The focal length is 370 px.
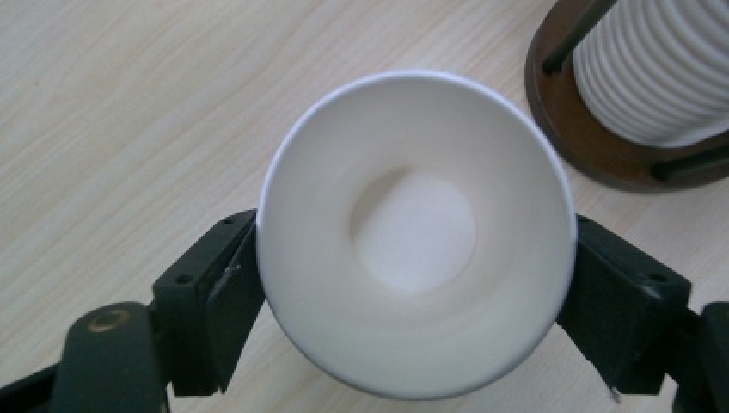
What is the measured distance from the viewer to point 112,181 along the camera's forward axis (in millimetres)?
174

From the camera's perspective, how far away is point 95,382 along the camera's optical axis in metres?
0.05

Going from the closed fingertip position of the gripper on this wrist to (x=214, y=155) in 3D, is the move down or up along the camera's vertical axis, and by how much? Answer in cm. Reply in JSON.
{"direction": "up", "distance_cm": 3.1}

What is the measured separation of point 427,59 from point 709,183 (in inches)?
5.27

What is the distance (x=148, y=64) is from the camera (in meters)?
0.18

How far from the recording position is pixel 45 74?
182mm

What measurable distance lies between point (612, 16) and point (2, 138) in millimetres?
270

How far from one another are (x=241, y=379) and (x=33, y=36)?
0.20 meters

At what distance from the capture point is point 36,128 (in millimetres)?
178

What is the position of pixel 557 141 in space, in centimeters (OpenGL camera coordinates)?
(8.6, 2.9, -16.6)

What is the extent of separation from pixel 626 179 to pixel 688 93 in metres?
0.04

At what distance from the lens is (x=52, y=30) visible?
18.5cm

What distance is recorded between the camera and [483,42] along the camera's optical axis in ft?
0.59

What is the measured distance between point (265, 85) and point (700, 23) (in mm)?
161

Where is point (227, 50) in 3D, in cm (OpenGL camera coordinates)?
(-6.7, 7.6, -18.2)

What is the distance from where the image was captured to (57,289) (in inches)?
6.58

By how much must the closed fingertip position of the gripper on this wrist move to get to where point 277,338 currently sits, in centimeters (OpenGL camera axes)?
(-4.8, -5.0, -4.9)

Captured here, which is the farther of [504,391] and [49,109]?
[49,109]

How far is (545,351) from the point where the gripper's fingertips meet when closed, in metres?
0.10

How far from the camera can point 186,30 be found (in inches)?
7.24

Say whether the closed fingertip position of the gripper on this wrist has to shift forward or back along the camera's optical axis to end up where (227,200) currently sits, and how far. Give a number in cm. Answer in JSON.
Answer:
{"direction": "forward", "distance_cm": 5.8}

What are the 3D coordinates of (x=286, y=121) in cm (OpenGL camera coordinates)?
(-3.7, 4.0, -17.6)

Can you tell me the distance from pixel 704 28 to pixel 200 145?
0.619ft

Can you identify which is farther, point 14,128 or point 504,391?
point 14,128

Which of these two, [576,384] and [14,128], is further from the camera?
[14,128]
